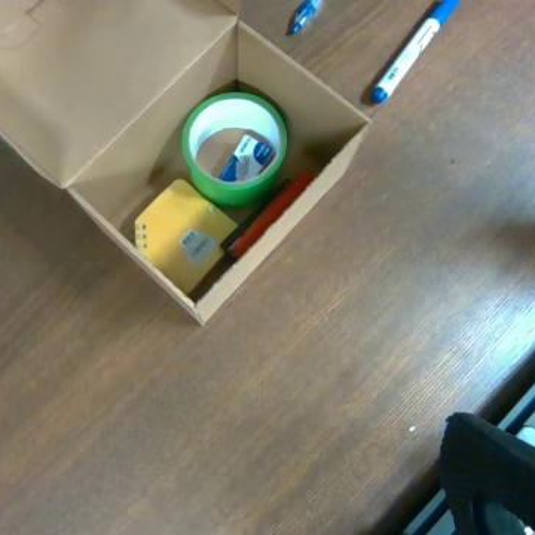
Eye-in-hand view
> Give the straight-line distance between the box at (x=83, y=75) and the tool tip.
Looks like 0.347 m.
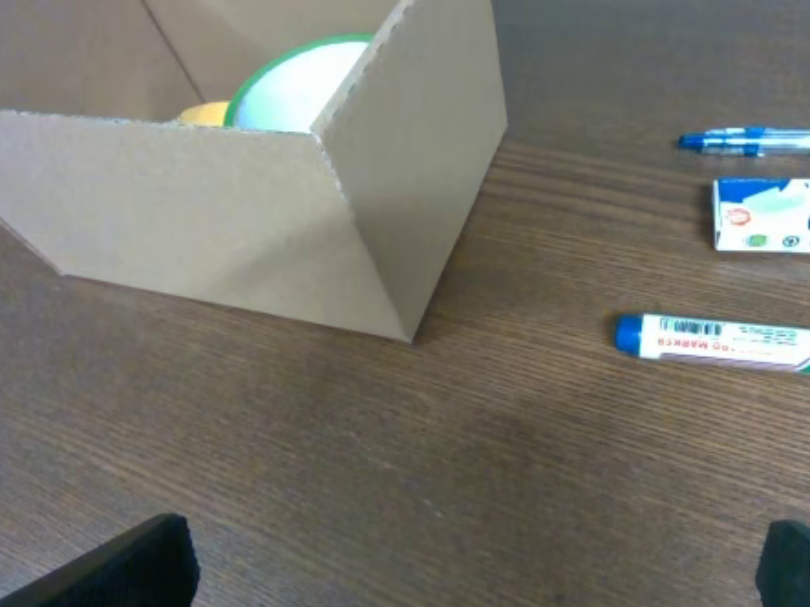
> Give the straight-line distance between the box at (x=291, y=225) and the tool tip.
Looks like 0.132 m.
